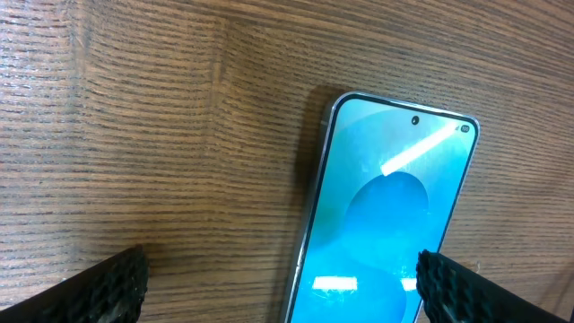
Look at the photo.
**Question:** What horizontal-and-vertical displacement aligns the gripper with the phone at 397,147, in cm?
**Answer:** 4.3 right, 2.8 up

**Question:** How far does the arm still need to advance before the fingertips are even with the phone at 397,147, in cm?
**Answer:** 3.1

